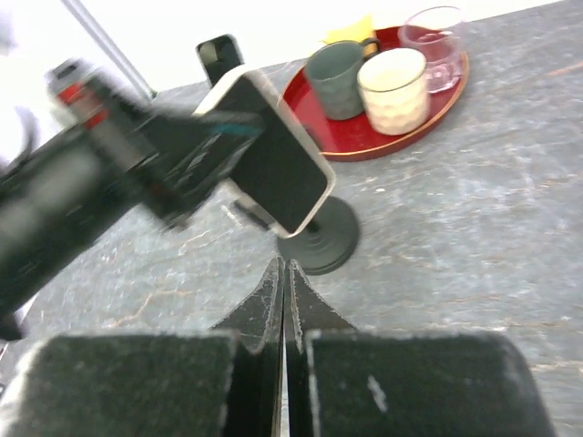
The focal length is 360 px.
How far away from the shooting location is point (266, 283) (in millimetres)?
116

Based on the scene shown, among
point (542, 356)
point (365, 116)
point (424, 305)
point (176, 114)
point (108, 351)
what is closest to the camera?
point (108, 351)

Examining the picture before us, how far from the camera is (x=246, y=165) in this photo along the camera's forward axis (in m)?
0.273

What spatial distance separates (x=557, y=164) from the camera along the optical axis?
0.402m

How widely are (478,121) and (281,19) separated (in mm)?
447

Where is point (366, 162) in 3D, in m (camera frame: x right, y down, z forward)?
(0.111, -0.082, 0.513)

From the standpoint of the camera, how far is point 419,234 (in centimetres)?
42.1

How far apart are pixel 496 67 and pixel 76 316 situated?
75.4 centimetres

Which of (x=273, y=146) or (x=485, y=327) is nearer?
(x=273, y=146)

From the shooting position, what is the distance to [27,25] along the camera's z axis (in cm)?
69.7

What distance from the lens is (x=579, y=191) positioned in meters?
0.376

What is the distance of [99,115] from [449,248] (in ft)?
1.191

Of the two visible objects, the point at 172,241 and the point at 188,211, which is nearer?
the point at 188,211

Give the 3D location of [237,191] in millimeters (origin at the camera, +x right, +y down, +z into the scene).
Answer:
(-41, -21, 278)

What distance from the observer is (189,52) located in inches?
32.57

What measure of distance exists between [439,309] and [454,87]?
1.095 feet

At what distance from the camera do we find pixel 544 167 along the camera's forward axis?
406mm

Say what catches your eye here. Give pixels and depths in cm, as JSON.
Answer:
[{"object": "phone stand", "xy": [319, 240], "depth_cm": 45.6}]
